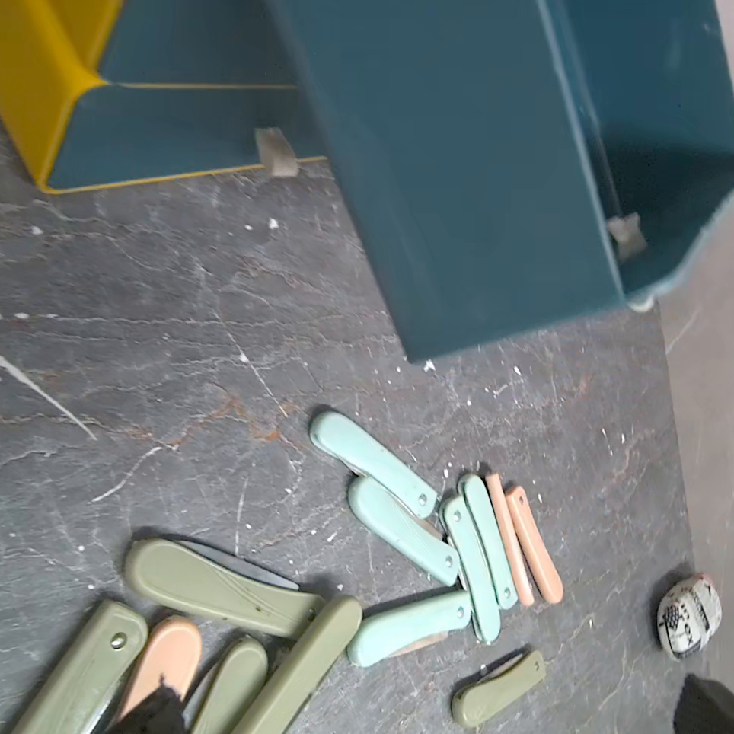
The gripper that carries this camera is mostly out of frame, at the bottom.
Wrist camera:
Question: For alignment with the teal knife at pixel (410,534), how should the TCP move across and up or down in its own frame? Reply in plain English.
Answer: To center the teal knife at pixel (410,534) on the tool axis, the gripper moves 16 mm left and 107 mm down.

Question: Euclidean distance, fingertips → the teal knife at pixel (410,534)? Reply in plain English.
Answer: About 221 mm from the teal knife at pixel (410,534).

